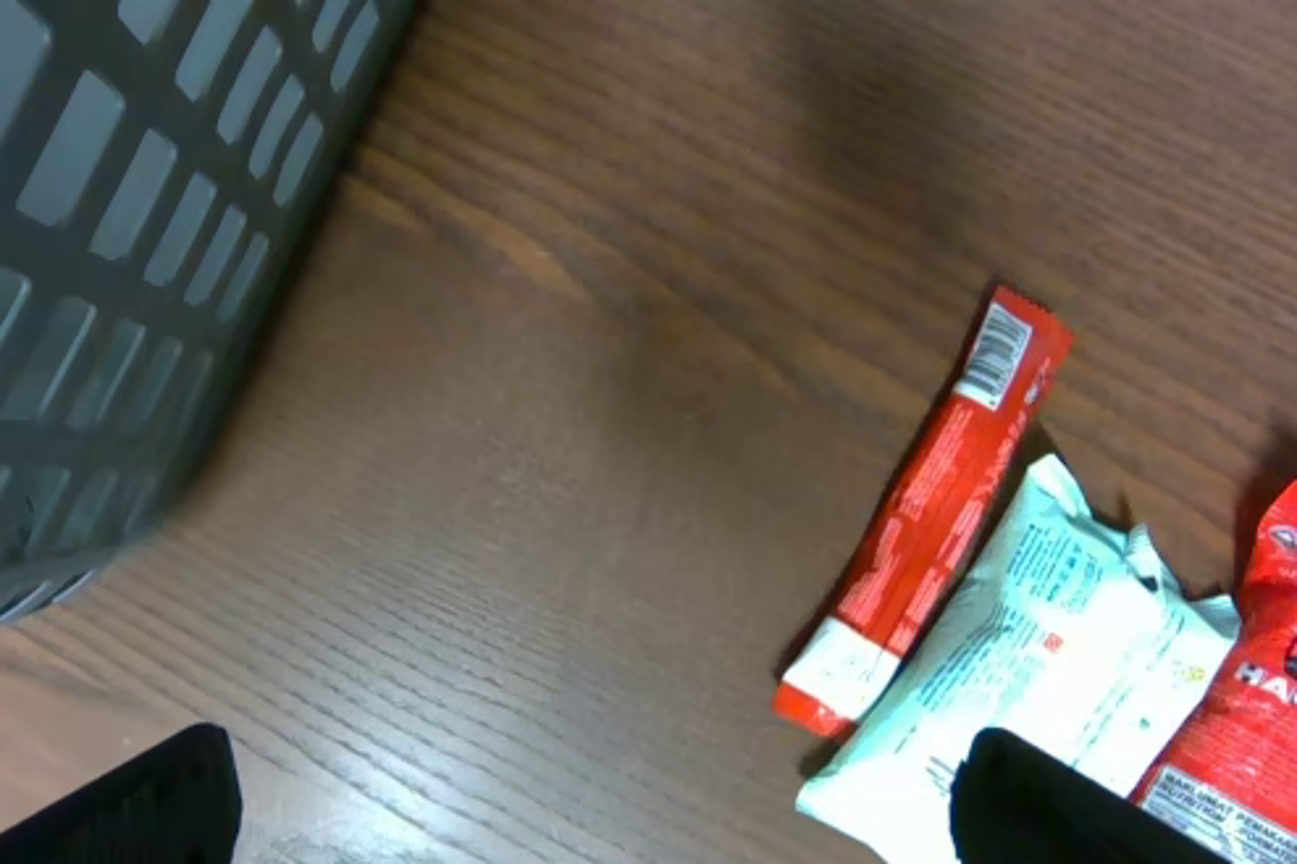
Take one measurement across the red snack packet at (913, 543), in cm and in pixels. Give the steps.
True size ≈ 15.3 cm
Edge pixels: (812, 730), (1042, 310)
Size in the image = √((1042 − 812)² + (730 − 310)²) = 479 px
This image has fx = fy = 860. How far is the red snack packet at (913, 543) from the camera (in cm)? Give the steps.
Distance = focal length × true size / size in the image = 860 × 15.3 / 479 = 27.5 cm
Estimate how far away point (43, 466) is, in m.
0.181
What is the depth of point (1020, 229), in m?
0.284
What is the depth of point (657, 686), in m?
0.277
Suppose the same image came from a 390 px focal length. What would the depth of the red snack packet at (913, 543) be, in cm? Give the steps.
Distance = focal length × true size / size in the image = 390 × 15.3 / 479 = 12.5 cm
